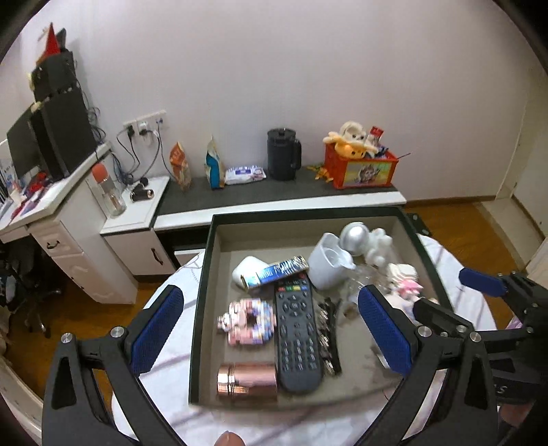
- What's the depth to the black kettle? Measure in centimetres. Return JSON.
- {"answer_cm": 86.7}
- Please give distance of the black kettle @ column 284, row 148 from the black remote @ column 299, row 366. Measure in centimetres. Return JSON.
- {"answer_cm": 84.0}
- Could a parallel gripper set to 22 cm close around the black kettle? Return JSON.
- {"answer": true}
